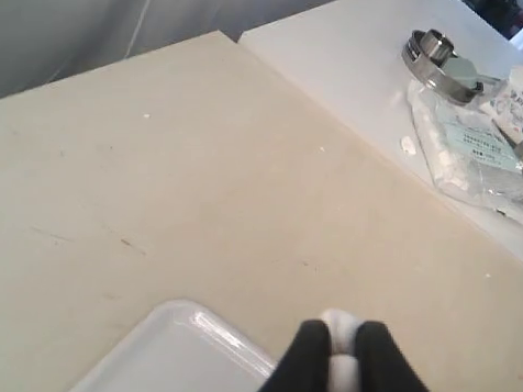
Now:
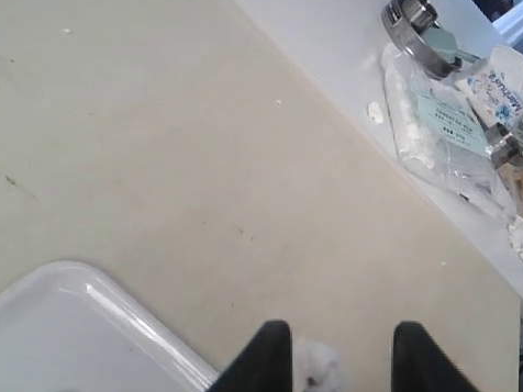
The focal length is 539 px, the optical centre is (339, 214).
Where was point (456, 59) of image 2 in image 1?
[477, 84]
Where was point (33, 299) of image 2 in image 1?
[156, 331]
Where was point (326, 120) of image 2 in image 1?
[365, 157]
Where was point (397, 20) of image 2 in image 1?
[416, 57]
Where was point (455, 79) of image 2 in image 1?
[479, 103]
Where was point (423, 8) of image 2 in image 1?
[440, 42]
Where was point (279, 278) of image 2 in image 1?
[342, 300]
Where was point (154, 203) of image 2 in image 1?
[233, 247]
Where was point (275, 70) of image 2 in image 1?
[315, 120]
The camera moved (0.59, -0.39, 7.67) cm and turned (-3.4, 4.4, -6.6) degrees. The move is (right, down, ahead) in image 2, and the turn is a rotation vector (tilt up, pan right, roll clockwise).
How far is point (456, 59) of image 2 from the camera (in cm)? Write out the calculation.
Match in image 1: (477, 84)
Lens distortion: small
Corrected for the turn = (477, 84) rotated by (3.4, -4.4, 6.6) degrees = (451, 67)
Parallax in y = 67 - 59 = 8 px, too small to triangulate
Depth ~ 116.3 cm
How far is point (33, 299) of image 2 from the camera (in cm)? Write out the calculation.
Match in image 1: (156, 331)
Lens distortion: small
Corrected for the turn = (156, 331) rotated by (3.4, -4.4, 6.6) degrees = (100, 276)
Parallax in x = 100 - 33 = 67 px
Pixels from centre = 100 - 339 = -239 px
Depth = (focal length * move right - pixels from centre * move ahead) / parallax = (539 * 0.59 - (-239) * 7.67) / 67 = (318.01 - (-1833.13)) / 67 = 2151.14 / 67 = 32.1 cm
